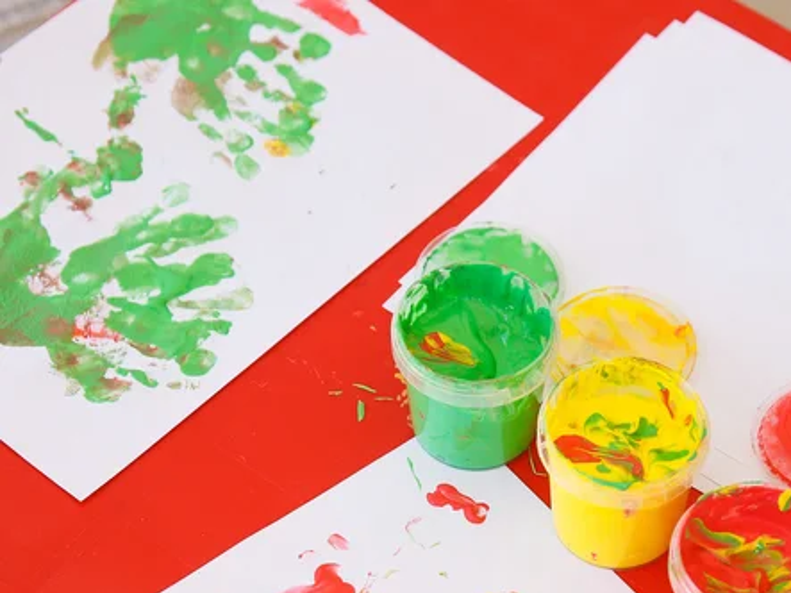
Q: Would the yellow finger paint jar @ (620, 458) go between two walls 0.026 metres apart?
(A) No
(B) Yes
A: (A) No
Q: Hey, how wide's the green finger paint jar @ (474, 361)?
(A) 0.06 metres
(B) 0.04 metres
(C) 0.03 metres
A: (A) 0.06 metres
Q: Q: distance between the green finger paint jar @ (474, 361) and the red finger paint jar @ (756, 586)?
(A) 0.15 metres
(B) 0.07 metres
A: (A) 0.15 metres
